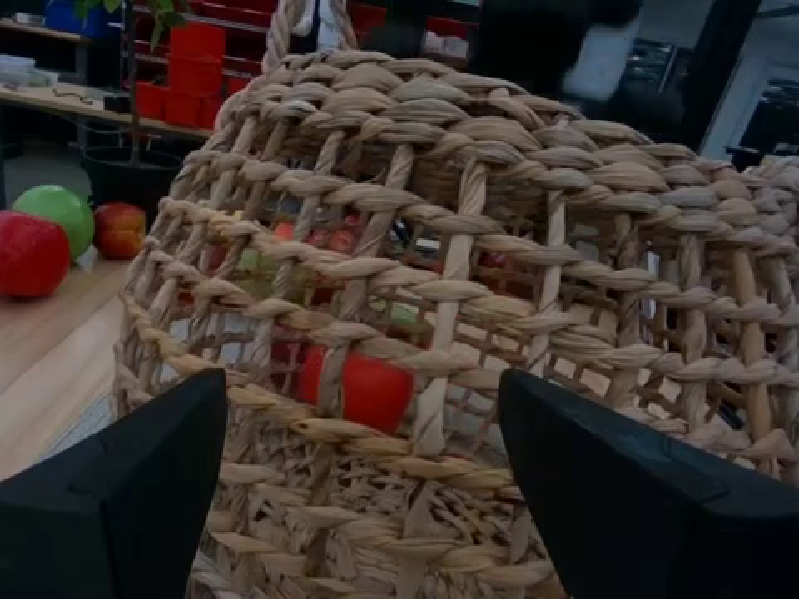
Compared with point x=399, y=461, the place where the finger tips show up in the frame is higher.
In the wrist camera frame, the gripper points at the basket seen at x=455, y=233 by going up.
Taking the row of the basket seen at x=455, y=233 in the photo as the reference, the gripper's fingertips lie below it.
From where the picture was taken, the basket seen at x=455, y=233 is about 5.7 inches away.
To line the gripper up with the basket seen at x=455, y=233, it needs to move 1.0 inches right.
